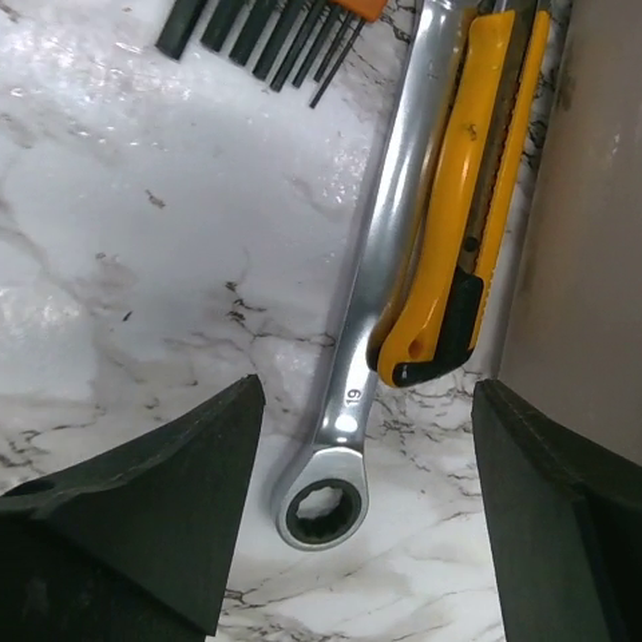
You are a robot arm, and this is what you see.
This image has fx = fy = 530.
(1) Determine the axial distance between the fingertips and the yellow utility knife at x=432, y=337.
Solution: 1.2 in
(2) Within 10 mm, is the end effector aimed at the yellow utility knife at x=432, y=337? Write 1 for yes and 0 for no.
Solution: 0
